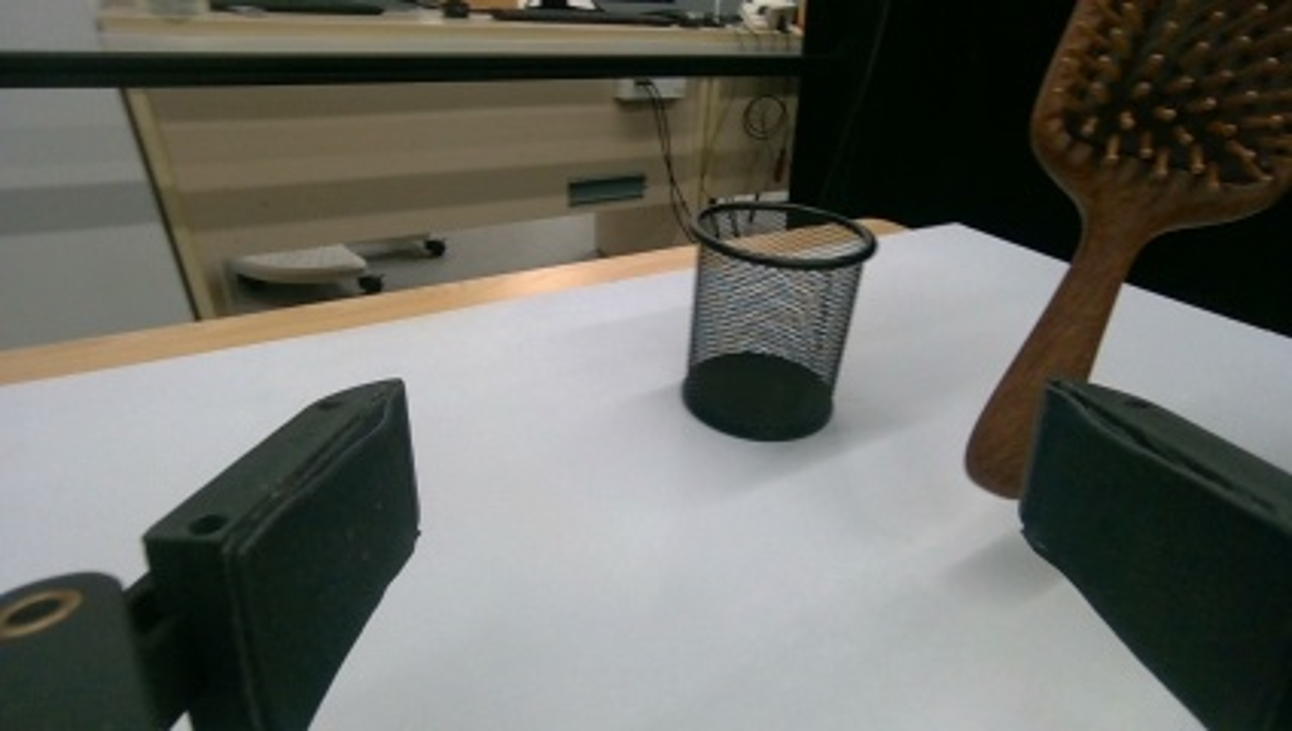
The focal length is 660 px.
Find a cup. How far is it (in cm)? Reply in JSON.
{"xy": [775, 321], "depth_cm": 30.2}
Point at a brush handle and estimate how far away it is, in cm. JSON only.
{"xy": [1068, 333], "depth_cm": 22.7}
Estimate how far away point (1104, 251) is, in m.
0.227
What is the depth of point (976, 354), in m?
0.425
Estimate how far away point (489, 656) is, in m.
0.219
